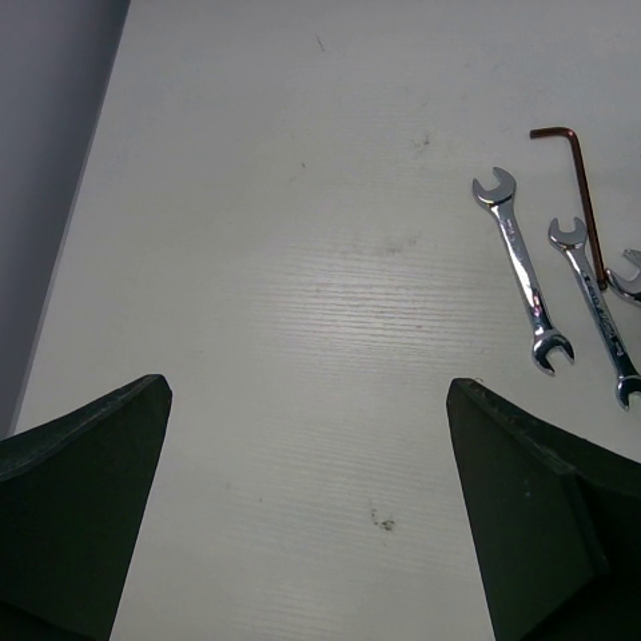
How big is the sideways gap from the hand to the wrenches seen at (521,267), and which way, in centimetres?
13.6 centimetres right
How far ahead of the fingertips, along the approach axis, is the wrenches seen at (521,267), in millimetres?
About 174 millimetres
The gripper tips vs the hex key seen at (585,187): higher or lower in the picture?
Lower
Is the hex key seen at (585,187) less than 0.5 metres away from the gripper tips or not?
Yes
